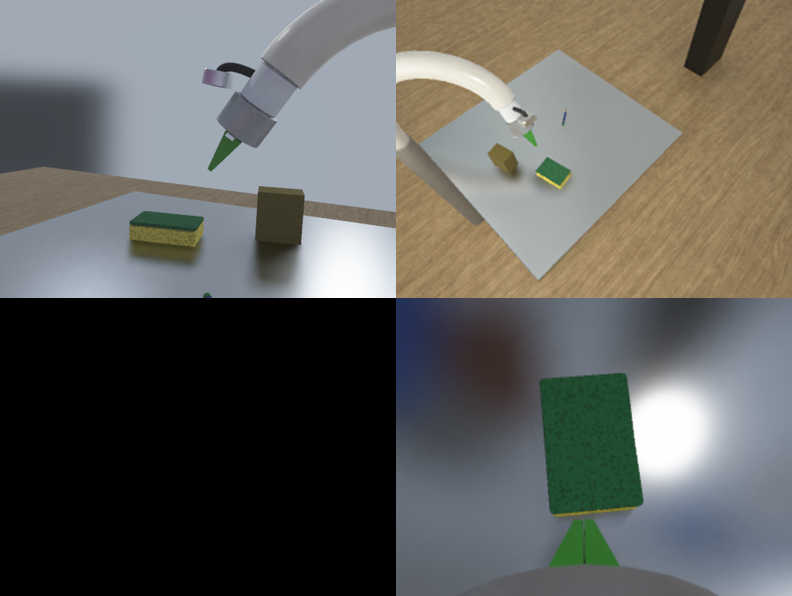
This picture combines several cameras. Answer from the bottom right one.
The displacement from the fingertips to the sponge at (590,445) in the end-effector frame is 1 cm right, 0 cm up and 11 cm forward.
